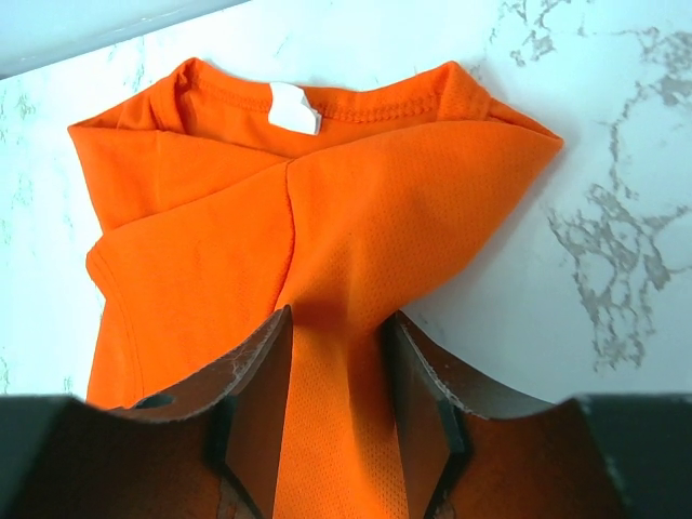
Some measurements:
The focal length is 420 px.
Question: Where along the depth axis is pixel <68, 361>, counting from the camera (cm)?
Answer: 28.4

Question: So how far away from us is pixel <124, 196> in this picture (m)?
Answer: 0.226

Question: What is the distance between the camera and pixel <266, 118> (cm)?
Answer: 18.6

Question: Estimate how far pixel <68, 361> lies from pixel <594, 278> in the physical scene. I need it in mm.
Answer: 313

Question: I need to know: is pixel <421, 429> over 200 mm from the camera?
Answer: No.

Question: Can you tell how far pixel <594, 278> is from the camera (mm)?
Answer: 121

